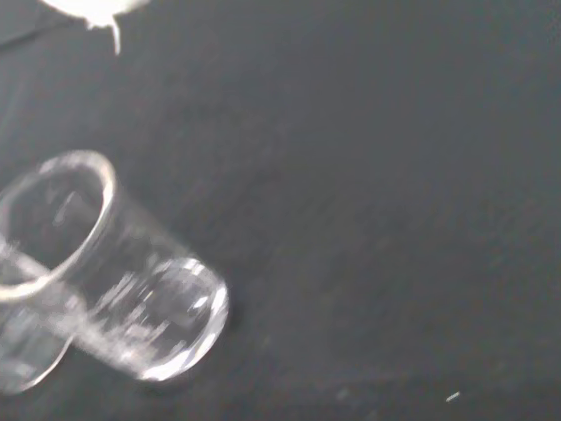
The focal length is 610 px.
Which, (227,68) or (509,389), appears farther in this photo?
(227,68)

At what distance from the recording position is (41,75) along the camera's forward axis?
0.503m

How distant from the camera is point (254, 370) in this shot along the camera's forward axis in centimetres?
27.5

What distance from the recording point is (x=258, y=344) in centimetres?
28.2

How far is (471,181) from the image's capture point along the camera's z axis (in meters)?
0.286

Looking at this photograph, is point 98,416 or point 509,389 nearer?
point 509,389

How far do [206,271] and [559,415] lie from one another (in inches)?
6.34

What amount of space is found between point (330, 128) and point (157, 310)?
0.473 feet

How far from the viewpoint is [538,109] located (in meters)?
0.295

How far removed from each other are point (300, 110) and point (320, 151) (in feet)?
0.125

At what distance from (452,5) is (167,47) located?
206 millimetres

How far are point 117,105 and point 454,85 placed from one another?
0.236 metres

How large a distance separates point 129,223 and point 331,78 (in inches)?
6.93

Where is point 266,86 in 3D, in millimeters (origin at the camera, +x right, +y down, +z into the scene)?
(-9, -78, 385)

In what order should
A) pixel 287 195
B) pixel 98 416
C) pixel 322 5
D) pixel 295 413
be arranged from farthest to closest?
pixel 322 5 → pixel 287 195 → pixel 98 416 → pixel 295 413

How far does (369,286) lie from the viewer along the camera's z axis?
27.6cm

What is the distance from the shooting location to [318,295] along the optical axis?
0.931 ft

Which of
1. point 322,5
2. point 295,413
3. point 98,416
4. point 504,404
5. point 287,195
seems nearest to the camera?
point 504,404

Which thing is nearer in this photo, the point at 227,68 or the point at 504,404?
the point at 504,404

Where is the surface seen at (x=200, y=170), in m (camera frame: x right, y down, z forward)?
(-0.048, -0.024, 0.365)

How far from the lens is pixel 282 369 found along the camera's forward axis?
0.883ft

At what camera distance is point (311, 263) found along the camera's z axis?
29.5cm

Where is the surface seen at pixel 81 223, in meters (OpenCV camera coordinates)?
(-0.089, 0.006, 0.276)
